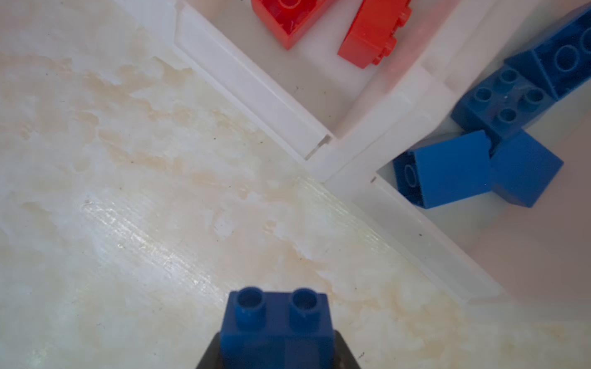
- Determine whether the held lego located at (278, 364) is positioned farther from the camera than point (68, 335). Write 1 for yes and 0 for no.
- 0
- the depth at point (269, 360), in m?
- It's about 0.078m away.
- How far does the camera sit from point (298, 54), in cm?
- Approximately 17.7cm.
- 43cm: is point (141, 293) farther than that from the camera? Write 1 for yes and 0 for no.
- 0
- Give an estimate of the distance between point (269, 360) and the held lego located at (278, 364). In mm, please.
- I get 3mm.
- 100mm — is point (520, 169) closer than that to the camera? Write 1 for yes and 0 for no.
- 0
